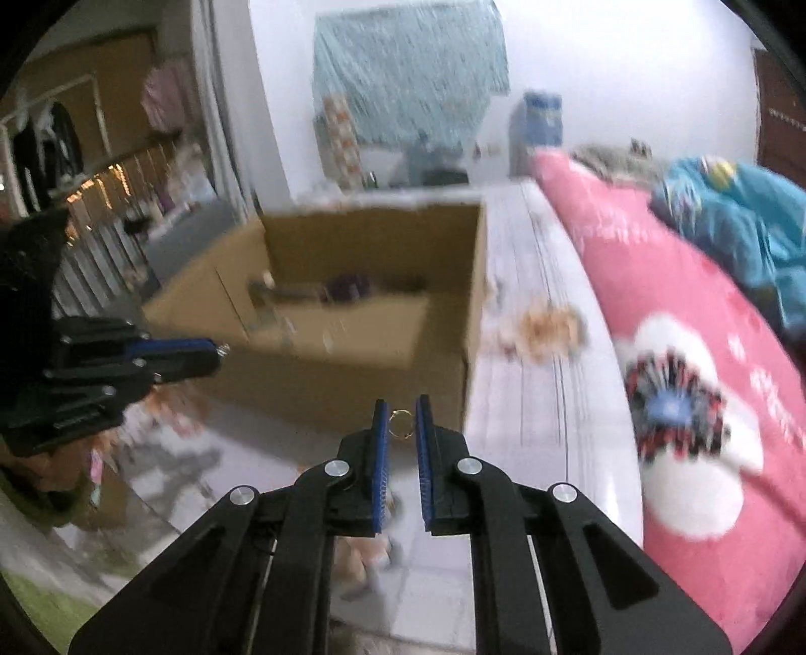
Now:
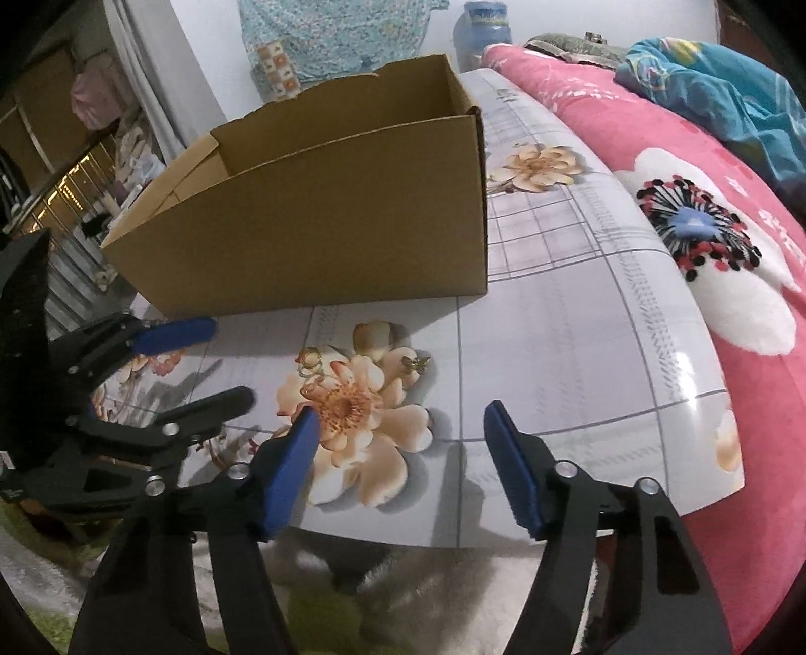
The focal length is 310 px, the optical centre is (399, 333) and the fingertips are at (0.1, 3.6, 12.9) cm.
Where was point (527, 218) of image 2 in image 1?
[514, 395]
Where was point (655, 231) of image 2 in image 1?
[628, 417]
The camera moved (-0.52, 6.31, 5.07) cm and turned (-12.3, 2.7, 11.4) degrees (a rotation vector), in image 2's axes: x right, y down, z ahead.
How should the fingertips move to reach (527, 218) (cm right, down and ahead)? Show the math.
Same point in image 1: (514, 395)
Lens distortion: too large to triangulate
Depth by eye ≈ 20.5 cm
Right of the camera ≈ 9.5 cm
Down from the camera ≈ -8.5 cm
From the fingertips = (right, down, depth) - fingertips = (9.5, -8.5, 20.5) - (0.1, 3.6, 12.9) = (9.4, -12.1, 7.6) cm
Is that point where the fingertips would close? no
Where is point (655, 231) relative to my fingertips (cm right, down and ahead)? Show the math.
Same point in image 1: (628, 417)
Lens distortion: too large to triangulate
Depth by eye ≈ 15.8 cm
Right of the camera ≈ 18.5 cm
Down from the camera ≈ -7.4 cm
From the fingertips = (right, down, depth) - fingertips = (18.5, -7.4, 15.8) - (0.1, 3.6, 12.9) = (18.4, -11.0, 2.9) cm
Is that point where the fingertips would close? no
